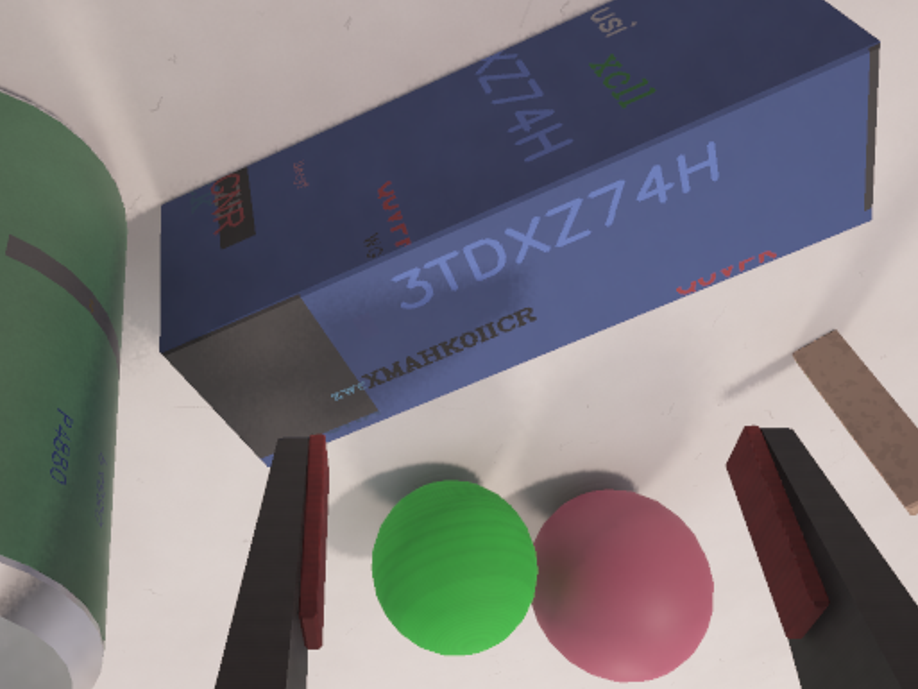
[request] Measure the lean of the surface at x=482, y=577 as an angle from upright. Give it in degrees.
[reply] 38
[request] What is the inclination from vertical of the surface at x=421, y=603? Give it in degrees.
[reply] 40
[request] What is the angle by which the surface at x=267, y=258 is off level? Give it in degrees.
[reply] 90
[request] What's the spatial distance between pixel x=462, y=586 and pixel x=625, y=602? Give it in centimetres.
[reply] 6
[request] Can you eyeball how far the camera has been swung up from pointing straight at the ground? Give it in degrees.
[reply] 50
